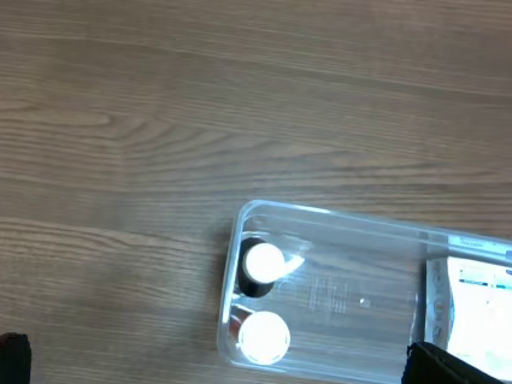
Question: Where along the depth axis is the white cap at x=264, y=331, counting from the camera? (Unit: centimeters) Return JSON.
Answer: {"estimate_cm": 25.5}

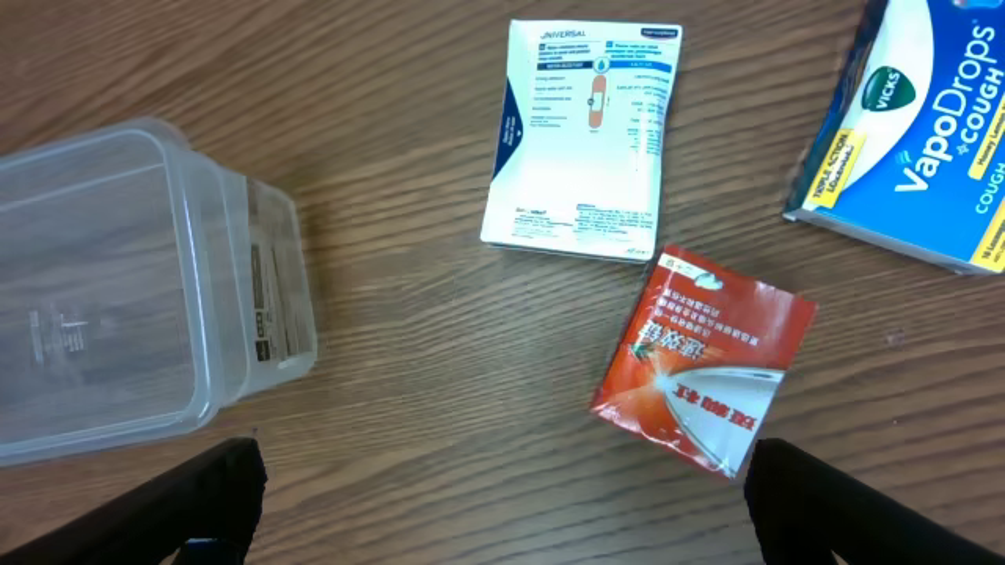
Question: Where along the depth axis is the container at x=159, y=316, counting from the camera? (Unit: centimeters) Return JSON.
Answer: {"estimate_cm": 32.7}

